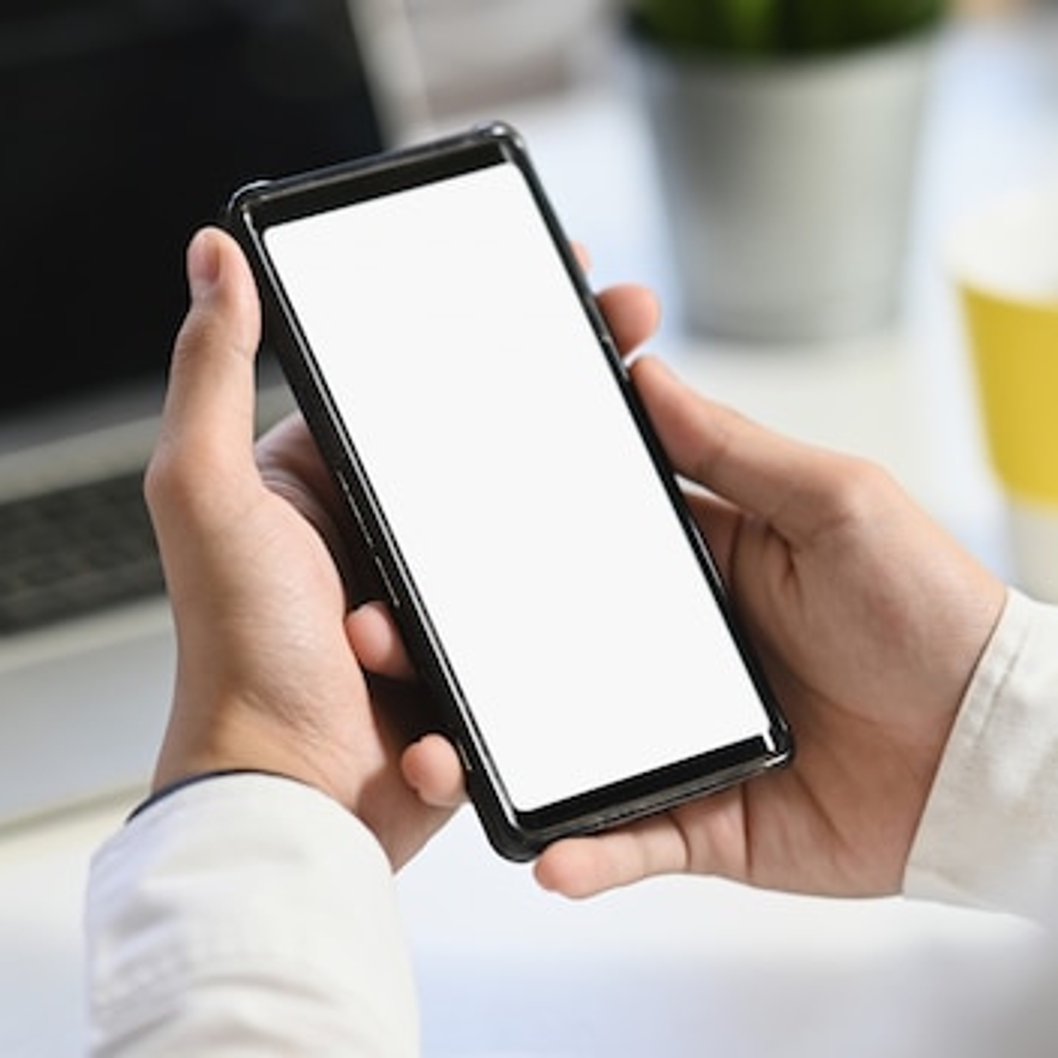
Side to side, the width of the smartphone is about 7.2 cm.
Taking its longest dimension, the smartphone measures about 16.7 cm.
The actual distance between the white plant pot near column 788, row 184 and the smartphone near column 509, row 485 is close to 29.5 cm.
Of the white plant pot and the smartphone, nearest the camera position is the smartphone.
